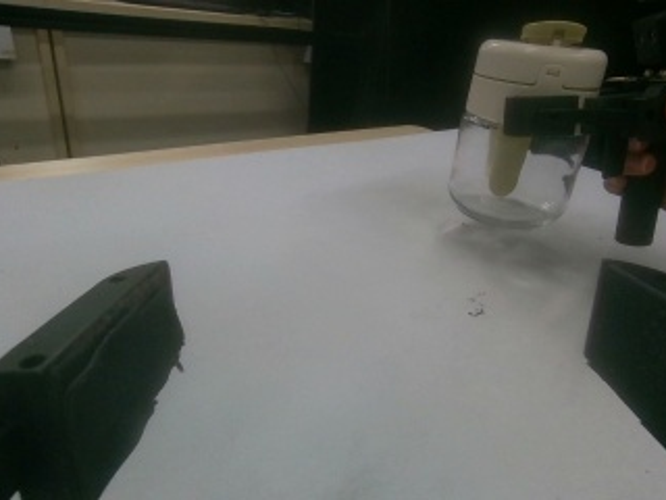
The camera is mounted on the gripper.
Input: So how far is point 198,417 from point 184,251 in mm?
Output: around 135 mm
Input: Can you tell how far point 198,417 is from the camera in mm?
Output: around 186 mm
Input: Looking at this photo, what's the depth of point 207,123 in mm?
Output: around 1645 mm
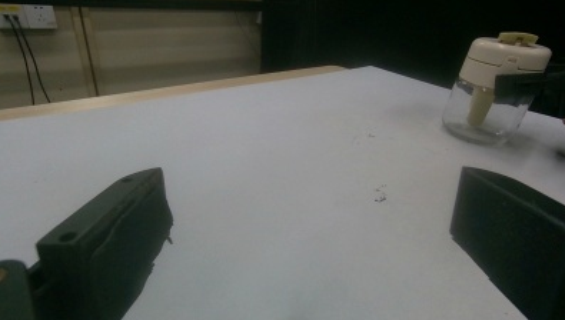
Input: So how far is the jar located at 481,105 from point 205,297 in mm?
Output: around 365 mm
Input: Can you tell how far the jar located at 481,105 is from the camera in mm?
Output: around 364 mm
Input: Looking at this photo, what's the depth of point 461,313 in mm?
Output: around 179 mm
